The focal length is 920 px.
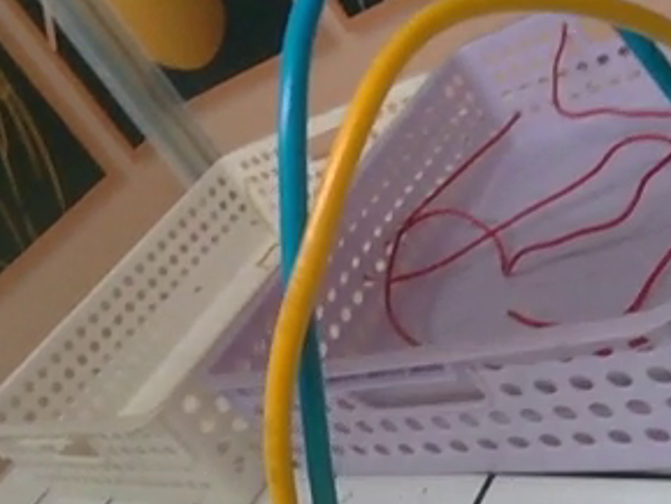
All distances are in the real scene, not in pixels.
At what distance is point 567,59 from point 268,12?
1.121ft

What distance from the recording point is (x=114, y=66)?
3.176ft

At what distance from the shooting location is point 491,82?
2.100 ft

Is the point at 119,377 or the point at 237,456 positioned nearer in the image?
the point at 237,456

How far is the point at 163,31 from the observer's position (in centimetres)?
94.0

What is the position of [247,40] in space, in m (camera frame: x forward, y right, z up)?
(0.889, -0.085, 0.201)

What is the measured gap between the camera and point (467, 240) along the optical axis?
0.58 meters

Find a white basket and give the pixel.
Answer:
[119,409]

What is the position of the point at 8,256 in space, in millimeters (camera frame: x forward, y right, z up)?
(871, -313, -5)

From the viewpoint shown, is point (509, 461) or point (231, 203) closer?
point (509, 461)

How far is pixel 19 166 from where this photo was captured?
2.946 ft

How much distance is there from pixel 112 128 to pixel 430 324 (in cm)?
56.0

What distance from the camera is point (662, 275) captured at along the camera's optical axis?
0.43m

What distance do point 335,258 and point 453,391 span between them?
0.587 feet

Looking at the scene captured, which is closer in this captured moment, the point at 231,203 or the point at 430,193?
the point at 430,193

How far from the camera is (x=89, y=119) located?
958 mm

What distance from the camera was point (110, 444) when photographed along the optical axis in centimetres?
50.3

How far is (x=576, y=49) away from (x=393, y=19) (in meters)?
0.23
